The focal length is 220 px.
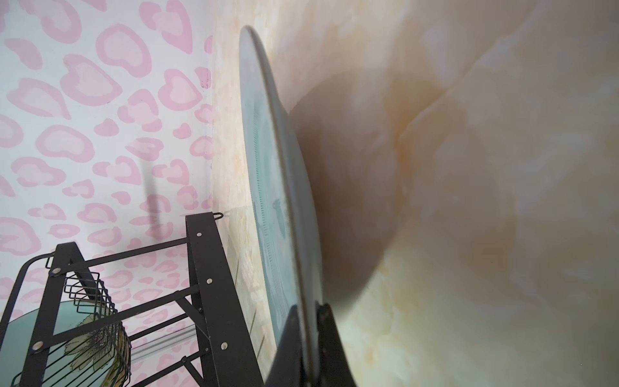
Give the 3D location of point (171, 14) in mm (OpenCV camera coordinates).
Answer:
(-228, -283, 362)

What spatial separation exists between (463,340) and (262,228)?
17.0cm

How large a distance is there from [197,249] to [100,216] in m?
0.30

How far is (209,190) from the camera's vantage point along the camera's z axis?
589 mm

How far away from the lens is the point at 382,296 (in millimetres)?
127

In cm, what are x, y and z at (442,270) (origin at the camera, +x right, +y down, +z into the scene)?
(6.0, 3.2, 9.7)

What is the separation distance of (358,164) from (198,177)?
0.52 meters

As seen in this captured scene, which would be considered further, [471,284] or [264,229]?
[264,229]

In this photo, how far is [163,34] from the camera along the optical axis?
14.65 inches

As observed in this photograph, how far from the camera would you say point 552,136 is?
65 mm

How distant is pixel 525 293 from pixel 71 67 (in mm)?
568

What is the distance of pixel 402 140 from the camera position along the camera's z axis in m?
0.10

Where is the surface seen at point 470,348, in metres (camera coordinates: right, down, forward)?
(0.068, 0.061, 0.091)

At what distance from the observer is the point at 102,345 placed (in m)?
0.38

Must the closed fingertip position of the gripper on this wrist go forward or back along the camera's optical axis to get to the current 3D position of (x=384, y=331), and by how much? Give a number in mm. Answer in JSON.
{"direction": "forward", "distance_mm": 34}

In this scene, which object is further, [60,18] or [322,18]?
[60,18]

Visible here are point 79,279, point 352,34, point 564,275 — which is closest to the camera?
point 564,275

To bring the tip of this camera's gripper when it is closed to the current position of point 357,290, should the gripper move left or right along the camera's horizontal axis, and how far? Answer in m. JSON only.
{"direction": "right", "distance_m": 0.034}

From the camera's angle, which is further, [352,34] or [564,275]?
[352,34]

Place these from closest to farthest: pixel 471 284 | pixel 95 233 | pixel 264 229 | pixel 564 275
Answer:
1. pixel 564 275
2. pixel 471 284
3. pixel 264 229
4. pixel 95 233

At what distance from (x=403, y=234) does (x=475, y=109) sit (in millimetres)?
59

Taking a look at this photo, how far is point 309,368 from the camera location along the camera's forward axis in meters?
0.06

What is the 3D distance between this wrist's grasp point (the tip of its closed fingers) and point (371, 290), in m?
0.06

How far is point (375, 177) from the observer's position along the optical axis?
12.2 centimetres

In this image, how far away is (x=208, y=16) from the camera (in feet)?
1.27

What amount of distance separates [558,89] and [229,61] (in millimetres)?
347

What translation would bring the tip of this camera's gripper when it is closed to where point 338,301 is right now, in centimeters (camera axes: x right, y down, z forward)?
(2.4, 2.4, 6.8)
